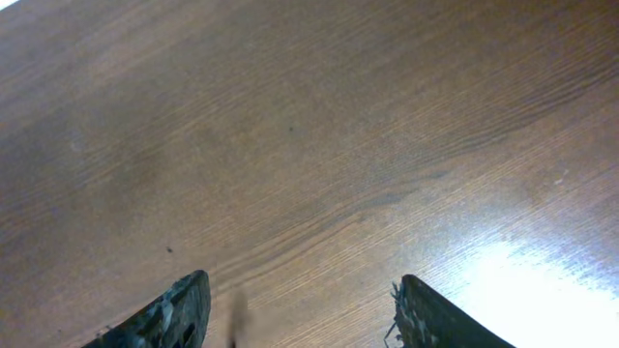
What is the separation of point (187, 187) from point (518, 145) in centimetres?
35.1

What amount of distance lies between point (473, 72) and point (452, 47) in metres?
0.036

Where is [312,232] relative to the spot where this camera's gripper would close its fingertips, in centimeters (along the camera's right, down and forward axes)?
(0.6, 2.6, 22.7)

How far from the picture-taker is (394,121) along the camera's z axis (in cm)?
33.3

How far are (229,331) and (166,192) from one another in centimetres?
15.7

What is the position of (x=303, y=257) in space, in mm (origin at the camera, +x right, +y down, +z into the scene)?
(-4, 86, 320)

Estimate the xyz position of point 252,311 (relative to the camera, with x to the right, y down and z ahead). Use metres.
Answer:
(-0.054, 0.140, 0.316)

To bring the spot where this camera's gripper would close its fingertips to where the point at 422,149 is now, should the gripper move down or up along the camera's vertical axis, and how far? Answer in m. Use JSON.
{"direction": "up", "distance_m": 0.060}

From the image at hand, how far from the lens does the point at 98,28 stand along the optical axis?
0.364 metres

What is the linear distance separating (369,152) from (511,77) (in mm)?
172

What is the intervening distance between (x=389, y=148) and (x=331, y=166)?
64 mm

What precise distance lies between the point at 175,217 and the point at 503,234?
0.337 metres

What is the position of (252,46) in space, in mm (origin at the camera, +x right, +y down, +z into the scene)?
(-60, -142, 351)

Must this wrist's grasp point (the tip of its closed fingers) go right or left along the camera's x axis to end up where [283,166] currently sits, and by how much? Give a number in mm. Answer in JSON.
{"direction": "left", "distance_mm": 24}

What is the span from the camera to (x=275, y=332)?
31.2 centimetres

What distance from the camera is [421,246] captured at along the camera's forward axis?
0.315 metres

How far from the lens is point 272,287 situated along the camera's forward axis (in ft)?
1.042

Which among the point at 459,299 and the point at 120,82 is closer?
the point at 459,299

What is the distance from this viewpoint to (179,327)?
2.89 inches

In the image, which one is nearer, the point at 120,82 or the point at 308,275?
the point at 308,275

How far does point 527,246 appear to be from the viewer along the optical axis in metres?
0.311

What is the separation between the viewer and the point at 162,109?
1.139ft

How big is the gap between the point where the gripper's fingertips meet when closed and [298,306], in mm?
241

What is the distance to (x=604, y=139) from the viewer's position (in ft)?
1.050
